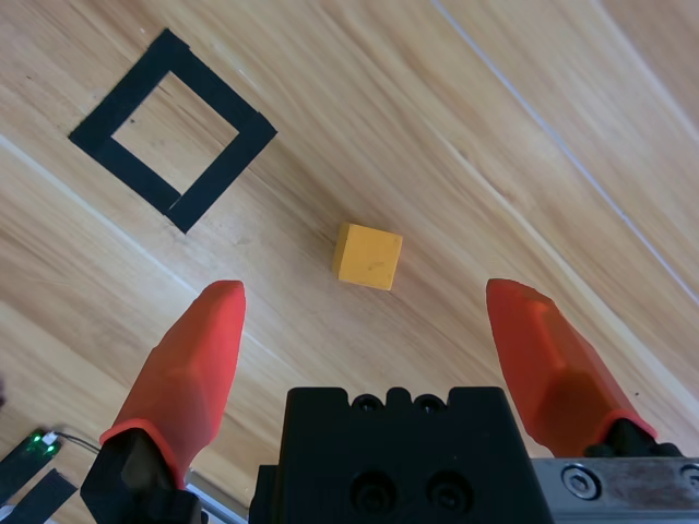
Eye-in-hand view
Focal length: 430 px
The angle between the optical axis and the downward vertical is 12 deg.
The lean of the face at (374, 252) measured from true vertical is 89 deg.
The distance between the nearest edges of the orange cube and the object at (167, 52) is 0.080 m.
